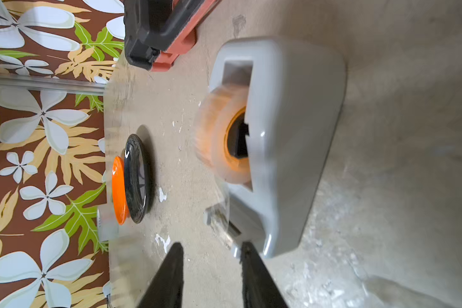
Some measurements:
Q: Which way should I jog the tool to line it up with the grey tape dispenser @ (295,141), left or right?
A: right
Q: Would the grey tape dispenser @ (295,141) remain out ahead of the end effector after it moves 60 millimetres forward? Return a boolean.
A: false
